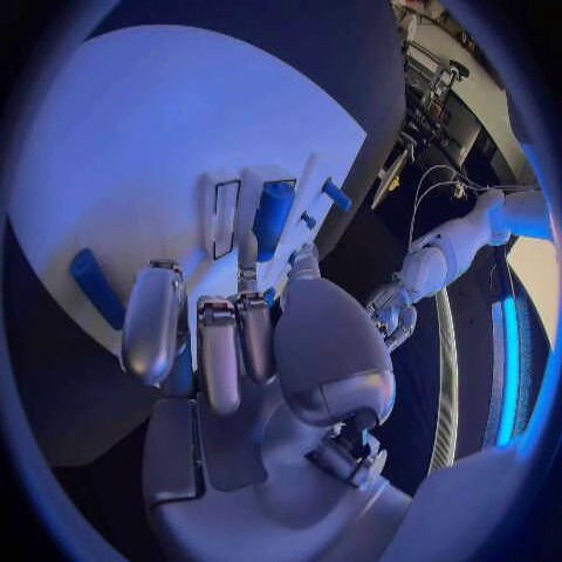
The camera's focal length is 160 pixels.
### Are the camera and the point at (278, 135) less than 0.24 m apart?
Yes

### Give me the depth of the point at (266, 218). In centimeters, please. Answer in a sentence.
The point at (266, 218) appears at a camera distance of 11.7 cm.

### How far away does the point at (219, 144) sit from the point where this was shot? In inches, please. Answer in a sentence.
Looking through the camera, the point at (219, 144) is about 3.1 in away.

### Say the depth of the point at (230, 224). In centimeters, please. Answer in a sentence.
The point at (230, 224) appears at a camera distance of 11.1 cm.

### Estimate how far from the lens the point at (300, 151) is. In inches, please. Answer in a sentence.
The distance from the camera to the point at (300, 151) is 5.2 in.

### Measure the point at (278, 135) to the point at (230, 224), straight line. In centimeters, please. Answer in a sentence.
The distance of the point at (278, 135) from the point at (230, 224) is about 6.8 cm.

